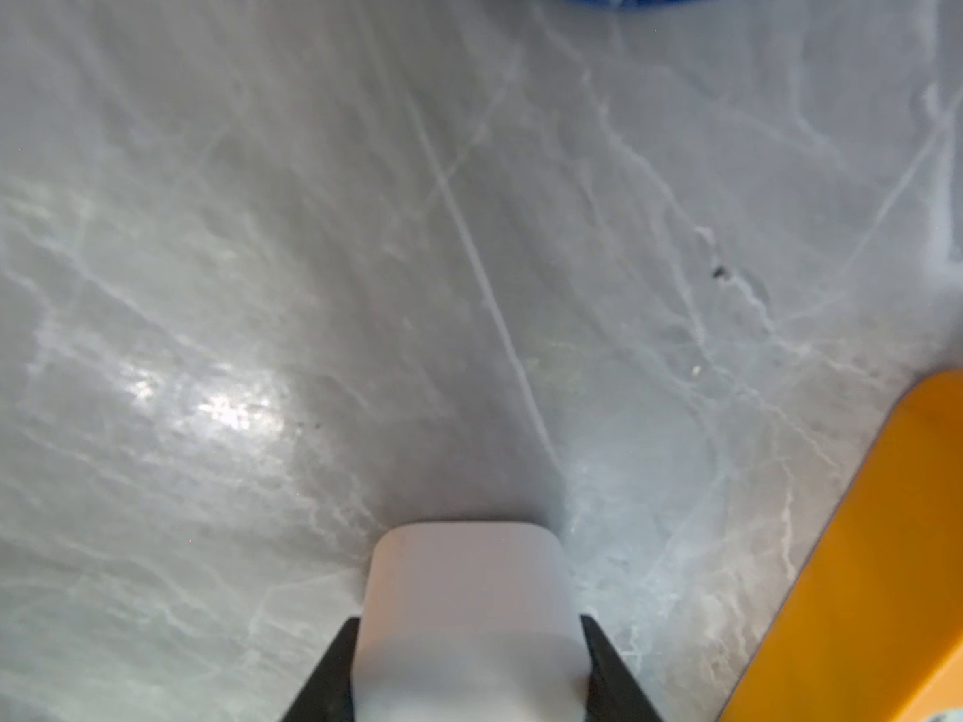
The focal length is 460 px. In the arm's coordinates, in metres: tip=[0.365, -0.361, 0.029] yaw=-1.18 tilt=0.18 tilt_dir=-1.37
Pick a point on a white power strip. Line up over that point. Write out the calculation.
White power strip: at (464, 574)
Where the gripper would land: (473, 641)
Offset right in the image ≈ -0.002 m
Offset up in the image ≈ 0.022 m
Image right, in the arm's axes = (cos(yaw), sin(yaw)) = (cos(-1.18), sin(-1.18)) = (0.381, -0.925)
Image up, in the arm's axes = (-sin(yaw), cos(yaw)) = (0.925, 0.381)
Move = offset right × image right + offset up × image up = -0.002 × (0.381, -0.925) + 0.022 × (0.925, 0.381) = (0.020, 0.010) m
Target = tip + move = (0.365, -0.361) + (0.020, 0.010) = (0.385, -0.351) m
Distance to move = √(0.020² + 0.010²) = 0.022 m
Already lined up (within 0.02 m)? 0.022 ≥ 0.02, so no
